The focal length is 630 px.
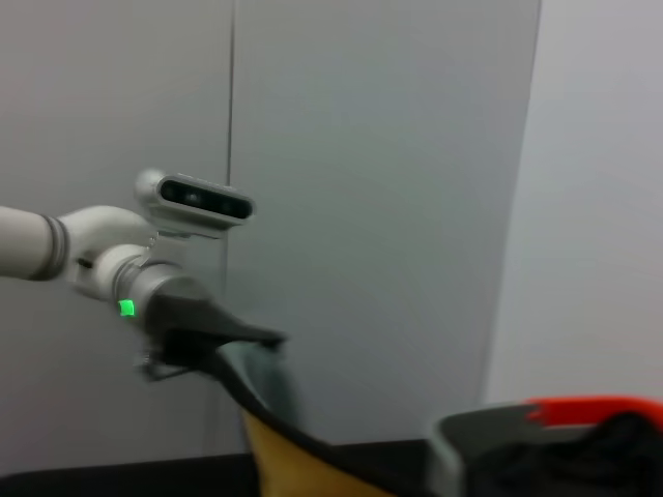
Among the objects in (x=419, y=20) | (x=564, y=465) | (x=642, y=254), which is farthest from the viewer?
(x=419, y=20)

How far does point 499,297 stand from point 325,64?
0.40 meters

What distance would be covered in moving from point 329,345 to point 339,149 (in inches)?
9.92

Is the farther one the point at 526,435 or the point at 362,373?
the point at 362,373

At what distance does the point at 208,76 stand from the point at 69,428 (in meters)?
0.44

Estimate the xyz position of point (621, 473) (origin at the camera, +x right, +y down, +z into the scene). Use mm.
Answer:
(226, 180, 508)

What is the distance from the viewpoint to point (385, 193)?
31.29 inches

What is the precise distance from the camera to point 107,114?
0.68 meters

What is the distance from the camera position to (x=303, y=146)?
75.0 cm

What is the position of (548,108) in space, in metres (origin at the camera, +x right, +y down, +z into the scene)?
(0.263, -0.178, 0.793)

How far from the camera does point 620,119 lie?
2.244ft

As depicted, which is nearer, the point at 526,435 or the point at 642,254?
the point at 526,435

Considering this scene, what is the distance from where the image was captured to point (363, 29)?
29.15 inches

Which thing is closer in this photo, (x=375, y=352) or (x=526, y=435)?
(x=526, y=435)

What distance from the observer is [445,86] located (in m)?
0.79

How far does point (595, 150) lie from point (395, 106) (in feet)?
0.78

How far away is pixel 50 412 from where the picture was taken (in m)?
0.73

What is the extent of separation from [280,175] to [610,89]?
38.3 centimetres

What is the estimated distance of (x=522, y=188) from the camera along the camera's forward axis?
2.767 feet

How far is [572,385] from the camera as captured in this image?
2.455 feet

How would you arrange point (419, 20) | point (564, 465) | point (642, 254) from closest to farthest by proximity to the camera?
1. point (564, 465)
2. point (642, 254)
3. point (419, 20)

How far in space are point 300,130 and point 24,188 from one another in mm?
306

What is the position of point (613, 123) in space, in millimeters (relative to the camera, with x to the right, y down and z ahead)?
(300, -138, 692)
